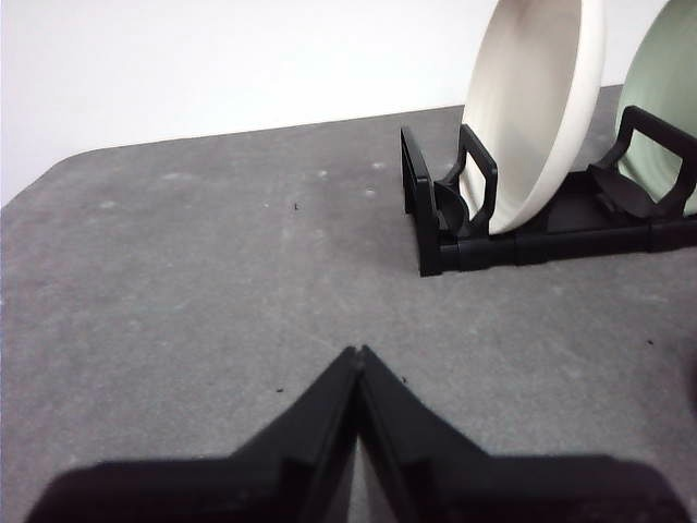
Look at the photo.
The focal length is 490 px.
<question>Judge whether the spot at pixel x=304, y=308 lies more than 70 cm away from the camera.</question>
<answer>Nope</answer>
<question>Length of the straight line joining the spot at pixel x=256, y=169 and the spot at pixel x=508, y=247? A rough figure will do.</question>
<answer>34 cm</answer>
<question>Next: the spot at pixel x=256, y=169 or the spot at pixel x=202, y=428, which is closer to the camera?</question>
<answer>The spot at pixel x=202, y=428</answer>
<question>Give me the depth of the spot at pixel x=46, y=293. A rough figure will do.</question>
<answer>40 cm</answer>
